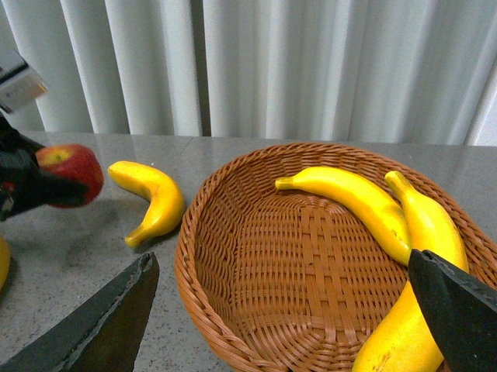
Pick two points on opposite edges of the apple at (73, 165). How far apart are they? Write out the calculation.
True span ≈ 6.4 cm
Edge pixels: (52, 146), (100, 189)
Apparent span = √((100 − 52)² + (189 − 146)²) = 64 px
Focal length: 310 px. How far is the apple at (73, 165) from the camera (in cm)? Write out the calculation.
Depth = focal length × true span ÷ apparent span = 310 × 6.4 ÷ 64 = 31.0 cm
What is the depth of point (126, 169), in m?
0.423
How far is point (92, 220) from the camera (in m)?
0.379
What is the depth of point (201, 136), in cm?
65.1
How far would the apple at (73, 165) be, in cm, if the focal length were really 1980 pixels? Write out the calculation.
Depth = focal length × true span ÷ apparent span = 1980 × 6.4 ÷ 64 = 198.0 cm
